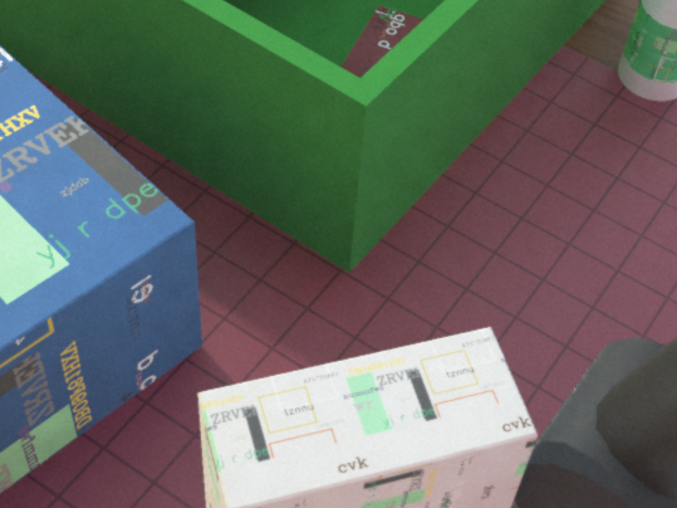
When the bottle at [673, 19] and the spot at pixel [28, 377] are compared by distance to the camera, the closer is the spot at pixel [28, 377].
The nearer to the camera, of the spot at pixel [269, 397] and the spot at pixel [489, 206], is the spot at pixel [269, 397].
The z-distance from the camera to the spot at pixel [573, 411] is 0.392 m.
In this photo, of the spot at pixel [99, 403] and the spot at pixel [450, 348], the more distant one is the spot at pixel [99, 403].
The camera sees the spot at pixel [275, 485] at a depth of 0.342 m.
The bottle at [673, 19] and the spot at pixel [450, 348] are 0.347 m apart.
